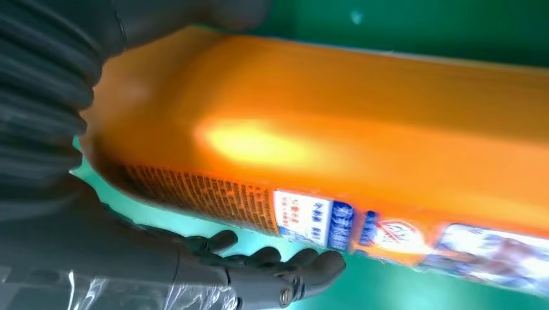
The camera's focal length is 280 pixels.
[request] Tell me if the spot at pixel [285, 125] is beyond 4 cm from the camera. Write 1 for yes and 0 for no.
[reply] 1
